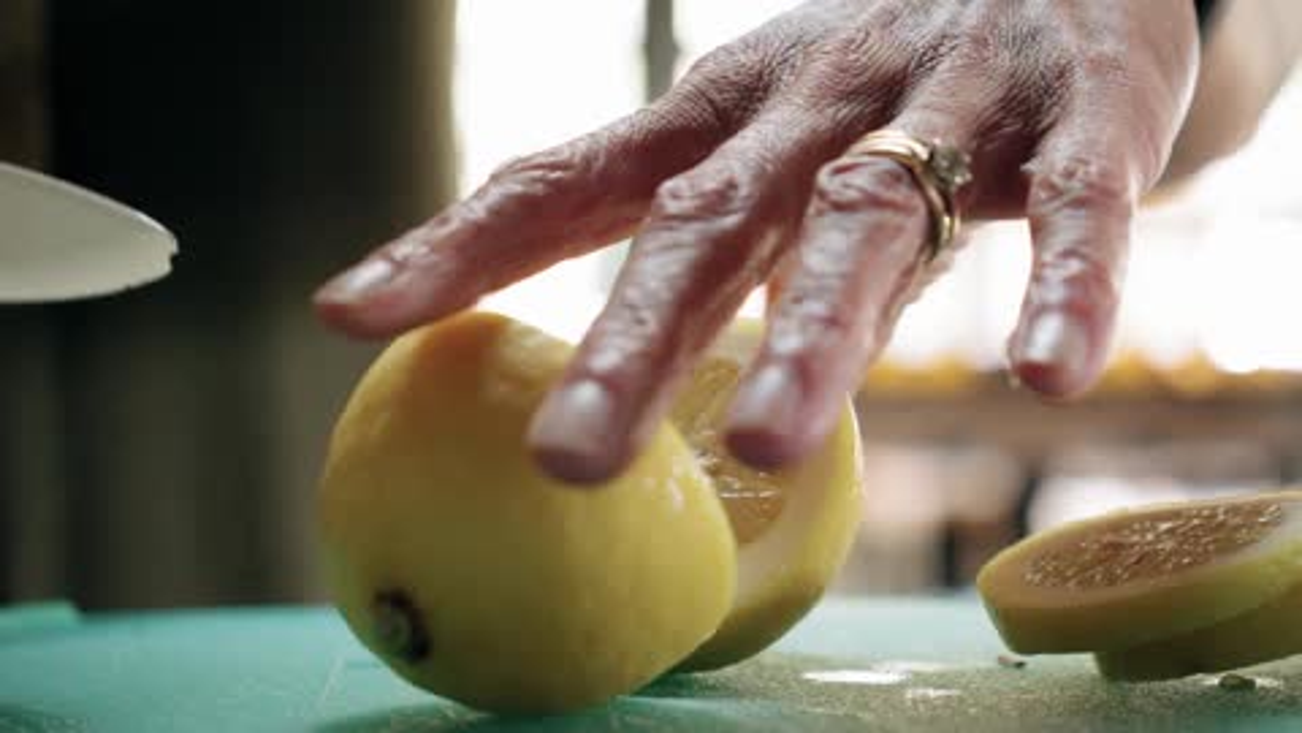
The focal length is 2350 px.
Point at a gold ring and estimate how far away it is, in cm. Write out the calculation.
Pixel: (926, 175)
Opposite edges: (888, 131), (958, 221)
Apparent size = √((958 - 888)² + (221 - 131)²) = 114 px
Physical size ≈ 2.0 cm
Distance = focal length × physical size / apparent size = 2350 × 2.0 / 114 = 41.2 cm
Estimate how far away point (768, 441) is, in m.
0.336
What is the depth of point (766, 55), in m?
0.471
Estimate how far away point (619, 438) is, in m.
0.338
